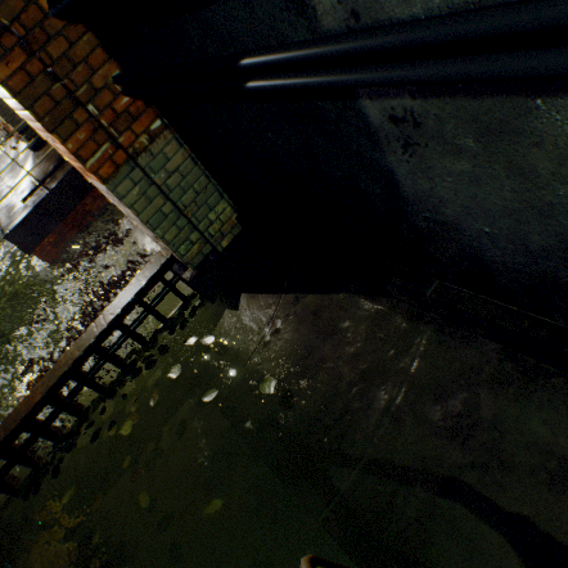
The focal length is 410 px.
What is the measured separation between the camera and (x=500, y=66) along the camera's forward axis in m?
0.98

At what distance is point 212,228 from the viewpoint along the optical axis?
143 inches

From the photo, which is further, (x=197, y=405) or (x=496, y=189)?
(x=197, y=405)

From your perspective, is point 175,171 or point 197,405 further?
point 197,405

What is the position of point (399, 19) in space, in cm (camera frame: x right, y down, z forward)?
(32, -74, 119)

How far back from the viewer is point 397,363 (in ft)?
8.38

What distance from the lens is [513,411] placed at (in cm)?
207

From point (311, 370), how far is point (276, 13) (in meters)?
2.21

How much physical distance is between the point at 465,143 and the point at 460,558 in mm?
1910

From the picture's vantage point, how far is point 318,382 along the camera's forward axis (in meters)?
2.92

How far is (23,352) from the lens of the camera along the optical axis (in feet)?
55.3

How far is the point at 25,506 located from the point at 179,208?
10.4 feet

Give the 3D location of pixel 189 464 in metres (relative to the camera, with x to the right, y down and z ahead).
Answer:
(-0.78, 1.47, 3.26)

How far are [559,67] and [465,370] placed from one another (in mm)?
1689

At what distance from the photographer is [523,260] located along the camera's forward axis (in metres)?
1.70

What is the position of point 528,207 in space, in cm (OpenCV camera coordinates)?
(82, -26, 146)

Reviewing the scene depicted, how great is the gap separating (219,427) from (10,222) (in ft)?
29.9

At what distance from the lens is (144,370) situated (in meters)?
4.23

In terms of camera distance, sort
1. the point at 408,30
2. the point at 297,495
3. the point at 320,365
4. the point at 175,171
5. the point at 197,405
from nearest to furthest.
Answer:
the point at 408,30, the point at 297,495, the point at 320,365, the point at 175,171, the point at 197,405

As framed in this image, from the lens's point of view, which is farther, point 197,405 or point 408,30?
point 197,405

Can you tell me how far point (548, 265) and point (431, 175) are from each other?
0.56 metres

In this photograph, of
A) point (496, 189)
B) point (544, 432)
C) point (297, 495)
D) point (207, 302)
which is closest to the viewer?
point (496, 189)

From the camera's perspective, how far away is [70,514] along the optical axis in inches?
140
